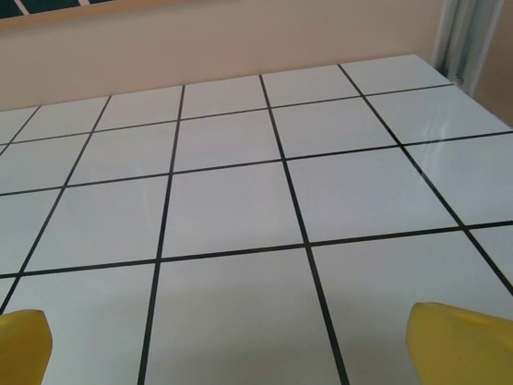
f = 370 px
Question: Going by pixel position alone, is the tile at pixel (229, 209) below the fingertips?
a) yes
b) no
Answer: b

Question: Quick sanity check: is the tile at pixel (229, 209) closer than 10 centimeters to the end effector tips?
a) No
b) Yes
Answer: a

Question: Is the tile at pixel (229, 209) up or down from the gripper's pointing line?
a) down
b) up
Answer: a

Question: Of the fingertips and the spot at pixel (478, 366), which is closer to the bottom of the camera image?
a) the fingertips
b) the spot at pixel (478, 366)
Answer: b

